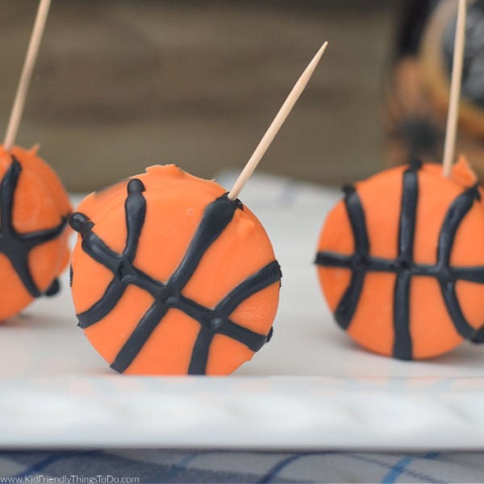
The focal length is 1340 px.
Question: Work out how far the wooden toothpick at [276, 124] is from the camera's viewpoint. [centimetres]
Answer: Close to 31.2 centimetres.

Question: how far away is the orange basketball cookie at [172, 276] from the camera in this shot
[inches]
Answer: Looks like 12.1 inches.

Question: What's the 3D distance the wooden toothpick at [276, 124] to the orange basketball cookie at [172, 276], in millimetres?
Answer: Close to 43 millimetres.

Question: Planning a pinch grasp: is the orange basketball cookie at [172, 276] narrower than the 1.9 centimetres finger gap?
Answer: No.

